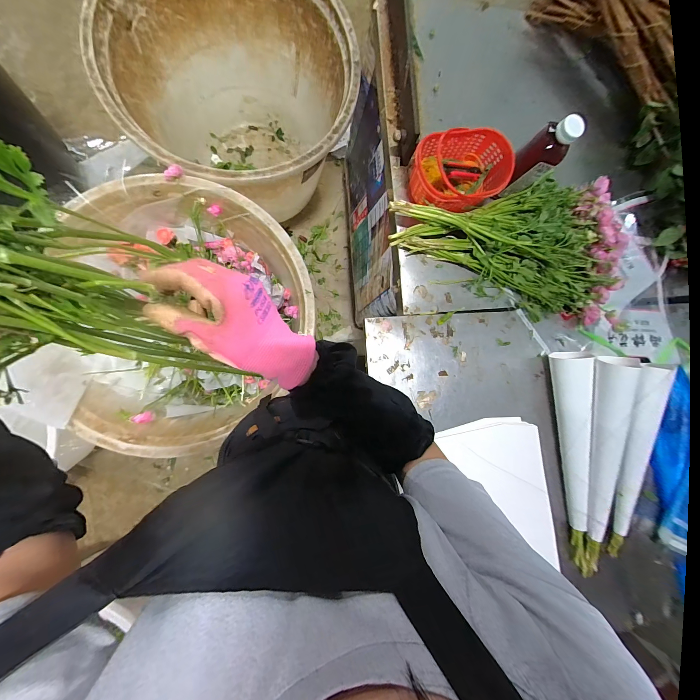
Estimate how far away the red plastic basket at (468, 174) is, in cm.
63.9
